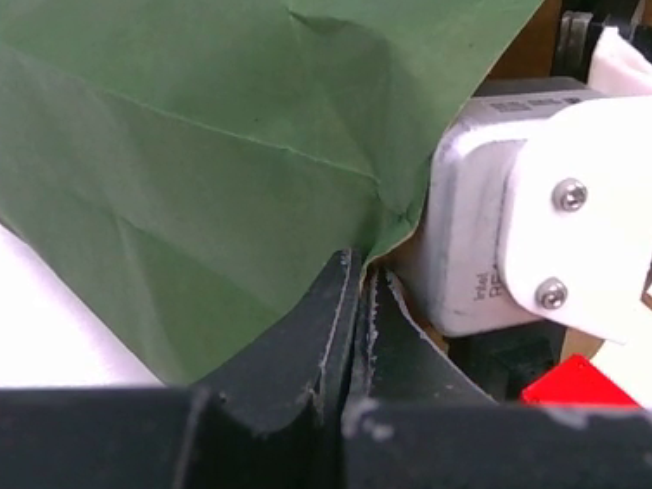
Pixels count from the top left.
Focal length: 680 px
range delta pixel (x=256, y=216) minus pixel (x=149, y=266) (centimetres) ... -5.4
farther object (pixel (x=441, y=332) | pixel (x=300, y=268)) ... pixel (x=300, y=268)
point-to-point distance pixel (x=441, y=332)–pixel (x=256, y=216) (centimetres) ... 5.6
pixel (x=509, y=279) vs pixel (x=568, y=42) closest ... pixel (x=509, y=279)
